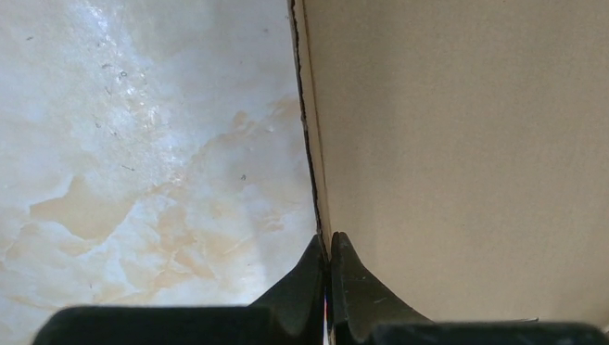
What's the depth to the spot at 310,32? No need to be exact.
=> The depth is 14 cm.
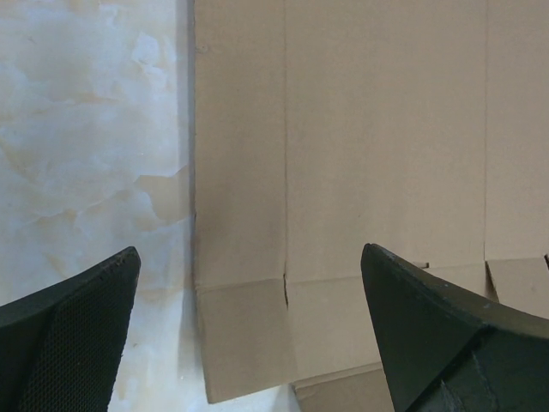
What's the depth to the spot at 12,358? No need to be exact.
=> The depth is 7 cm.
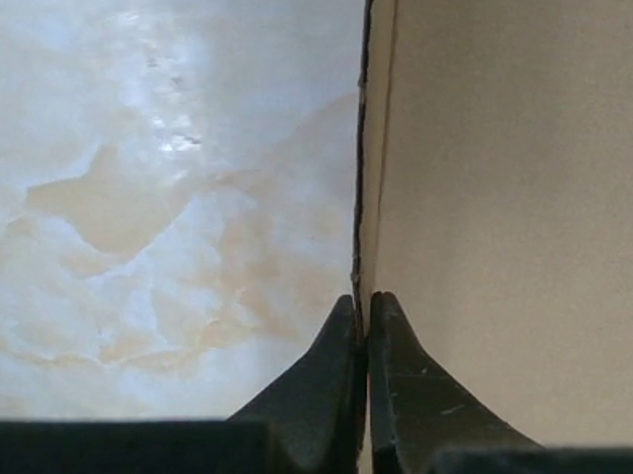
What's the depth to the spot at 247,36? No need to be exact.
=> The depth is 15 cm.
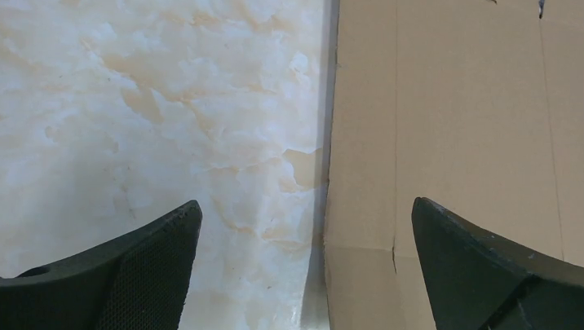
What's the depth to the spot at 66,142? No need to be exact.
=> The depth is 19 cm.
